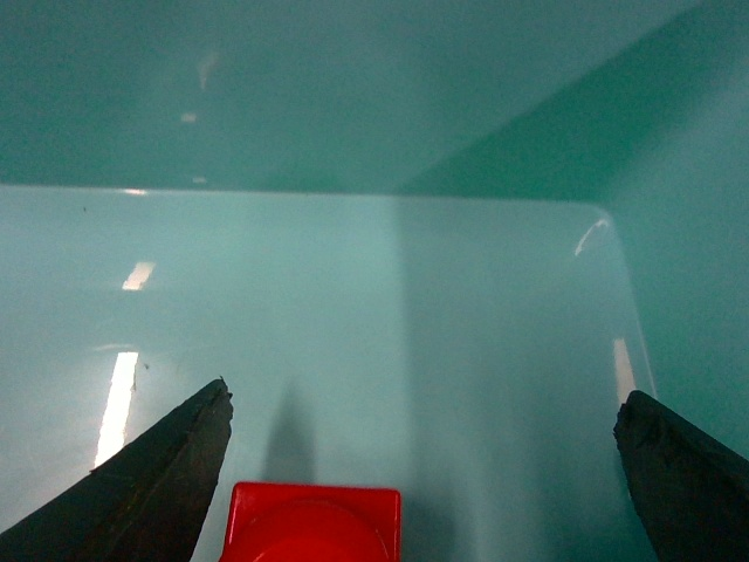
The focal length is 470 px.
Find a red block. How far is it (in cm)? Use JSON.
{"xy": [314, 522], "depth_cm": 7.9}
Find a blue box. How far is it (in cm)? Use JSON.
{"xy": [352, 294], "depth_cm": 13.8}
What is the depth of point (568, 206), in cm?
15.4
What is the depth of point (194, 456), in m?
0.082
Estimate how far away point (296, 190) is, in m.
0.147
